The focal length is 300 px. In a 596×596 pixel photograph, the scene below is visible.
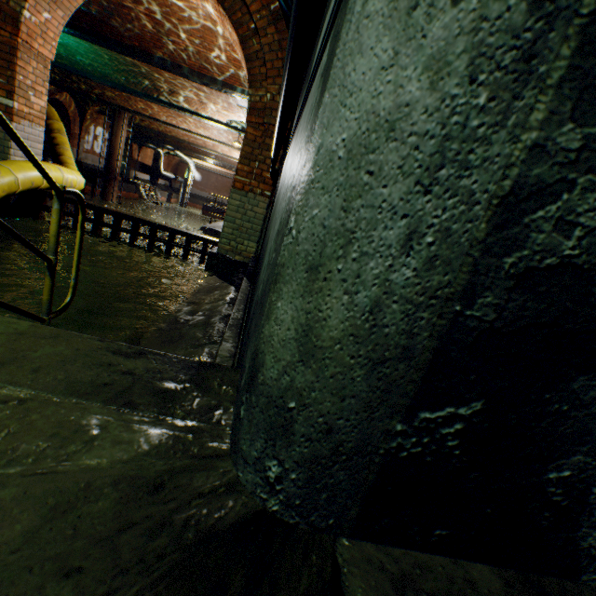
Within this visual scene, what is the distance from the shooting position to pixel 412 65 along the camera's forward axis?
0.35 meters

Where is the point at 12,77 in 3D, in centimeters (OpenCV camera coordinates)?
(-400, -309, 418)

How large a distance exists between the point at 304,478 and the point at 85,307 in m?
3.10

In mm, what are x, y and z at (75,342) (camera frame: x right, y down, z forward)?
(-594, 118, 797)

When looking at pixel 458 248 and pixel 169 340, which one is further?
pixel 169 340

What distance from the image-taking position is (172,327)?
2641 millimetres

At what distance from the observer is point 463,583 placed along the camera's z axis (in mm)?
492

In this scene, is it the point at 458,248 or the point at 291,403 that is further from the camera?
the point at 291,403

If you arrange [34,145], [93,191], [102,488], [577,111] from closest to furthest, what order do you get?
1. [577,111]
2. [102,488]
3. [34,145]
4. [93,191]

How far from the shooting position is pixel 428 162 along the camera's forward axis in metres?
0.36

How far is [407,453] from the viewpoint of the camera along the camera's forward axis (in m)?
0.46

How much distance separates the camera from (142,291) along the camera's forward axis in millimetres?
3590

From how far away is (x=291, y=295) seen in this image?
1.55ft

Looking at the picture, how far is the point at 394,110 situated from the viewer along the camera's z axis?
0.36 metres

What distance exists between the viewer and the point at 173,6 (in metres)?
6.42

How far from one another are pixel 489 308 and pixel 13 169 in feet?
19.4

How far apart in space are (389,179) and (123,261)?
18.2ft

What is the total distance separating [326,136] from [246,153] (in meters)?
4.83

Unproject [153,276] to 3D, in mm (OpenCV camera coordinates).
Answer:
(-2094, -316, 4309)

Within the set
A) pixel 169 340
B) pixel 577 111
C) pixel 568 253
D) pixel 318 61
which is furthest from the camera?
pixel 169 340

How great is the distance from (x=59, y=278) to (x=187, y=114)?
12743 millimetres

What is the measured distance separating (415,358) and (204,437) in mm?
461

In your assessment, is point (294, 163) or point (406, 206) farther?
point (294, 163)
